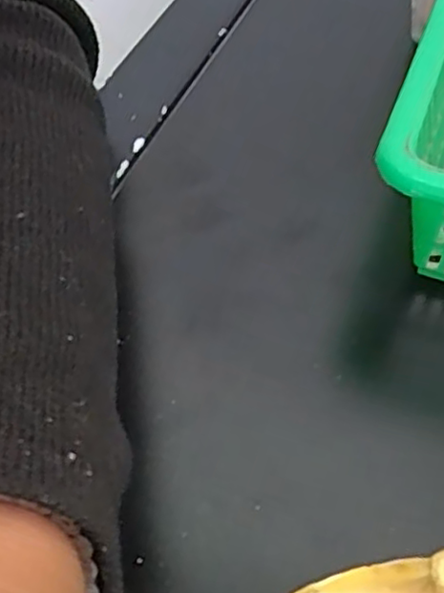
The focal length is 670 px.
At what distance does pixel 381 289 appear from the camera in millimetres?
221

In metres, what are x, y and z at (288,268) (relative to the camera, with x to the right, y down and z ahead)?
(0.022, -0.009, 0.220)

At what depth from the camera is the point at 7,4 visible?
0.184m

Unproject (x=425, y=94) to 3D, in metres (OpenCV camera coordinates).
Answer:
(0.058, -0.057, 0.186)

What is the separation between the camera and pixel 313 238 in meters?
0.226

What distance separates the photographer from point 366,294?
0.725 ft

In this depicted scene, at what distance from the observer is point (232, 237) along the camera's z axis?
22.9 cm

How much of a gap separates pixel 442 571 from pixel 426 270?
0.099 metres

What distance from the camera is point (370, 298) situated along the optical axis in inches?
8.72

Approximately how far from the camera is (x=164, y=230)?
230 millimetres

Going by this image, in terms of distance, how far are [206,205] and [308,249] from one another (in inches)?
1.63

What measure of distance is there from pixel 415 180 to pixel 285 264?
0.064 m

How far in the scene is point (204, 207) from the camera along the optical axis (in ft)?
0.783

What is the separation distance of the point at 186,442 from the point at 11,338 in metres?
0.057

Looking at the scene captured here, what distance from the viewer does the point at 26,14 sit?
18.6 centimetres

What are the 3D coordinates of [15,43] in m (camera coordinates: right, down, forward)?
(-0.055, -0.067, 0.176)
